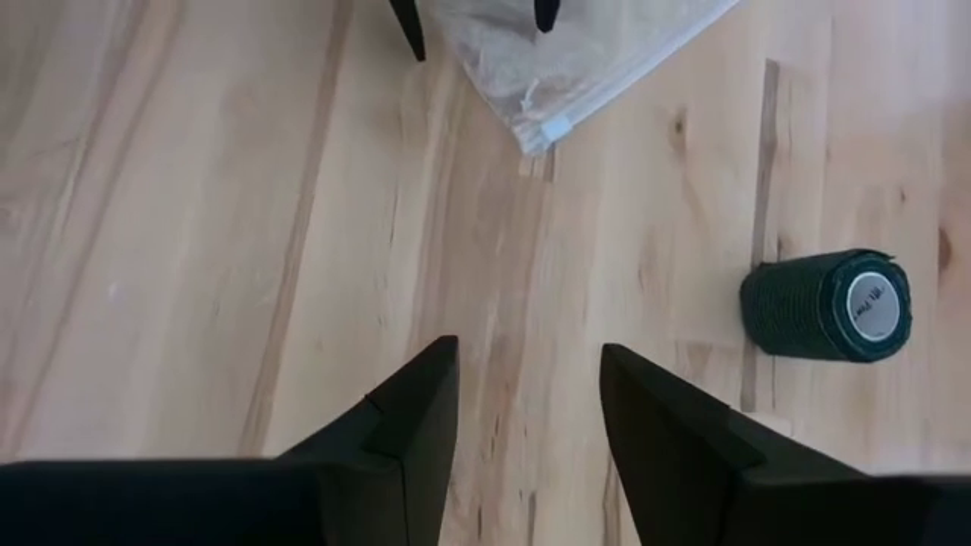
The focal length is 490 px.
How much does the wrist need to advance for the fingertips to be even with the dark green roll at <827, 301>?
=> Still 97 millimeters.
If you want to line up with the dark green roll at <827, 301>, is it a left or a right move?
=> My answer: right.
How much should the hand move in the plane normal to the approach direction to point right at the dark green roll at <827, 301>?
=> Move the gripper 135 millimeters to the right and 28 millimeters down.
